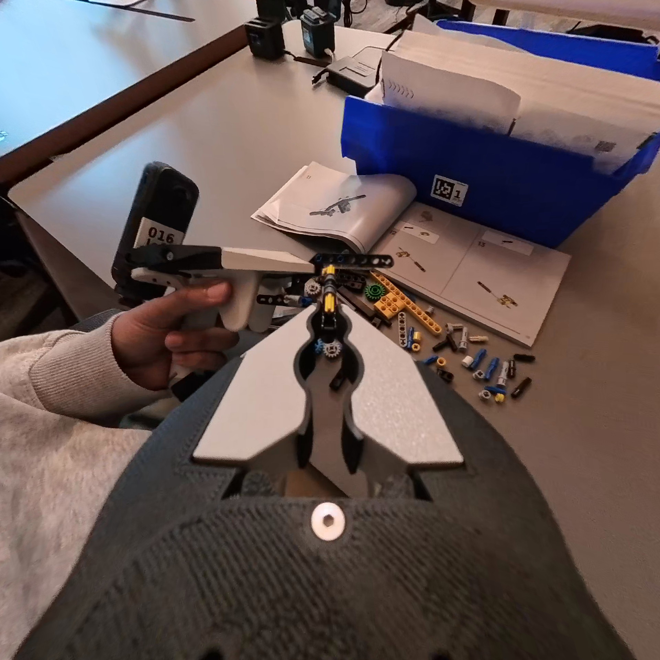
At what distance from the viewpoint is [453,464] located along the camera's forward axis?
0.208 ft

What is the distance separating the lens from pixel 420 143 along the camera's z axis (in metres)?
0.300

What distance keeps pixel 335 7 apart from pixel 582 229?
24.95 inches

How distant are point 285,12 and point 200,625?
0.873 metres

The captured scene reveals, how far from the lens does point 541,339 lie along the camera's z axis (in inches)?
10.39

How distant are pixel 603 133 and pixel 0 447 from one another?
47.9 cm

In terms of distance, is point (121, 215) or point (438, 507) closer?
point (438, 507)

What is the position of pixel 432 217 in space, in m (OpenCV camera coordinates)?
(0.127, -0.139, 0.342)

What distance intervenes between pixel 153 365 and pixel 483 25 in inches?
21.19

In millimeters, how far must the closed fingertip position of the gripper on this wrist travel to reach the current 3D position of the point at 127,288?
205

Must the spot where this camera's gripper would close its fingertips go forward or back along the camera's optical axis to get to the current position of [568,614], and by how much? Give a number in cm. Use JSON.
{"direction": "back", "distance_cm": 11.3}

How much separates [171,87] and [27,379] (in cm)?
68.6

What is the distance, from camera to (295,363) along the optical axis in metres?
0.092

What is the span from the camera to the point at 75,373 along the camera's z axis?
22.0 cm

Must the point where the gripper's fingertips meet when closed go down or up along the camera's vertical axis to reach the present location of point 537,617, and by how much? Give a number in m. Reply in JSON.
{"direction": "down", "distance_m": 0.056}

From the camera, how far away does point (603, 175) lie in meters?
0.226

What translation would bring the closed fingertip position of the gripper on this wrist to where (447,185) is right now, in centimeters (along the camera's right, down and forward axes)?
(13.6, -15.3, 16.8)

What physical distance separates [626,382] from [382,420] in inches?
11.59

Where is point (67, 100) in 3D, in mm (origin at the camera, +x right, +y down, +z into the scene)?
(-516, -450, 544)

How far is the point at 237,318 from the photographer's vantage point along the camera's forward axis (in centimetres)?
20.2

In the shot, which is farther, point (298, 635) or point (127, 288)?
point (127, 288)

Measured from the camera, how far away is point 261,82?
0.560 metres

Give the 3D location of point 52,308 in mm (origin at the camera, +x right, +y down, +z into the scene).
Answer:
(-1132, -88, 1130)

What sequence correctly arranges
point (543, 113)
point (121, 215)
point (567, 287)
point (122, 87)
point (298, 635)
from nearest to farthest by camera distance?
point (298, 635), point (543, 113), point (567, 287), point (121, 215), point (122, 87)

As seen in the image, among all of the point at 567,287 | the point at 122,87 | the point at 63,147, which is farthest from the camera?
the point at 122,87

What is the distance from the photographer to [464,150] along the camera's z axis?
0.906 ft

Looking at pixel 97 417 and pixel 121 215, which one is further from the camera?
pixel 121 215
